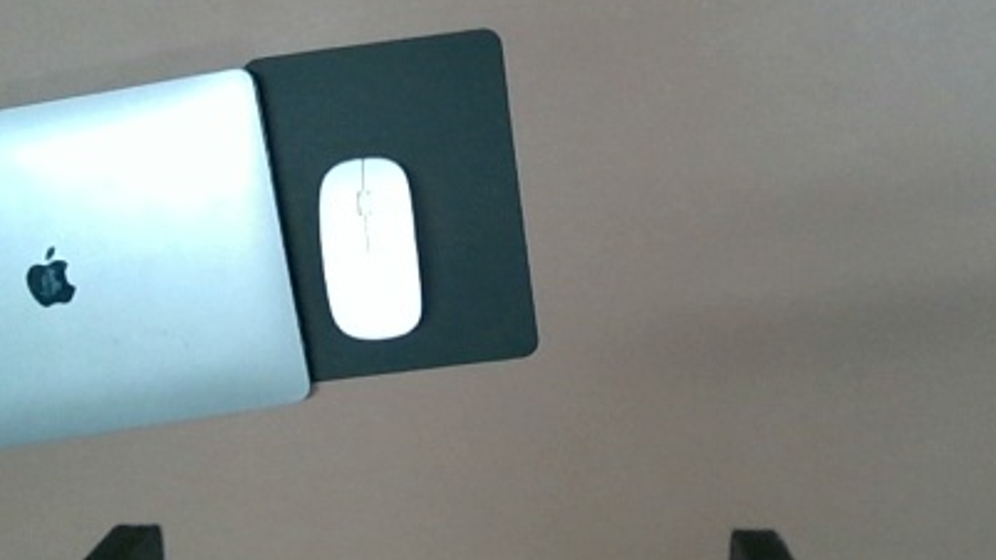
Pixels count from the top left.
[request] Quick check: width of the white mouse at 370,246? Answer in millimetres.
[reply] around 58 mm
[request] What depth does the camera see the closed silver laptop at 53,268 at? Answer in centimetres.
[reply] around 60.0 cm
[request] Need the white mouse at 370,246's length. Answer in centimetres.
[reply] around 11.4 cm
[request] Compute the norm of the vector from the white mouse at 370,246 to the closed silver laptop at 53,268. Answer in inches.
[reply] around 8.0 in
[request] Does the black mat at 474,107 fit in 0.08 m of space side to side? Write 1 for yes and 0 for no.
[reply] 0
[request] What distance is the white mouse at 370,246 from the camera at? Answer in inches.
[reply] around 23.1 in
